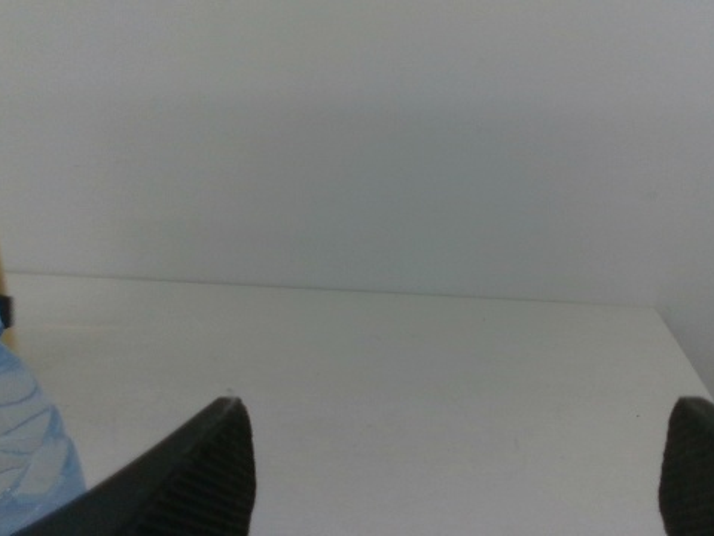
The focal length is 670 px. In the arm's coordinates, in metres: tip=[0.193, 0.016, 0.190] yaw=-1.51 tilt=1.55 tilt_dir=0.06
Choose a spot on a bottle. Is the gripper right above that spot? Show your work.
Bottle: at (15, 475)
Where the gripper would land: below the image
Gap right in the image ≈ -0.142 m
Gap up in the image ≈ 0.092 m
Image right, in the arm's axes = (cos(yaw), sin(yaw)) = (cos(-1.51), sin(-1.51)) = (0.061, -0.998)
Image up, in the arm's axes = (-sin(yaw), cos(yaw)) = (0.998, 0.061)
Move = gap right × image right + gap up × image up = -0.142 × (0.061, -0.998) + 0.092 × (0.998, 0.061) = (0.083, 0.147) m
New position = tip + move = (0.193, 0.016) + (0.083, 0.147) = (0.276, 0.163) m
Length of the move = √(0.083² + 0.147²) = 0.169 m
Lined up (within 0.02 m)? 0.169 ≥ 0.02, so no
